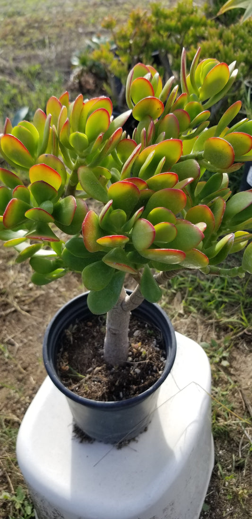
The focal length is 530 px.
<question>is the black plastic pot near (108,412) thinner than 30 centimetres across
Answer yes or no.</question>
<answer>yes</answer>
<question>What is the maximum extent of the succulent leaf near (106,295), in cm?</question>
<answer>5.0 centimetres</answer>
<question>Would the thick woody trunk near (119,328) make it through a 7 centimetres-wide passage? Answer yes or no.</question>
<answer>yes</answer>
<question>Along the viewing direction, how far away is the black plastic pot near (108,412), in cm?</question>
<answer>66.0 centimetres</answer>
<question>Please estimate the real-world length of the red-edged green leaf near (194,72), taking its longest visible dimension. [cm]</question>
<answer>4.6 centimetres</answer>
